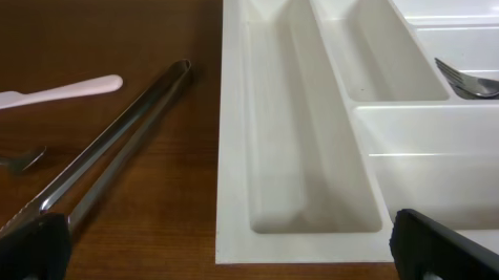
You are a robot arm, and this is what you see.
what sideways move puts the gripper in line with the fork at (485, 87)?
0.243m right

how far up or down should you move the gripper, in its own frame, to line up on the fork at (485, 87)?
0.052m down

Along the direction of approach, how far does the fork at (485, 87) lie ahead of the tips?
around 0.231m

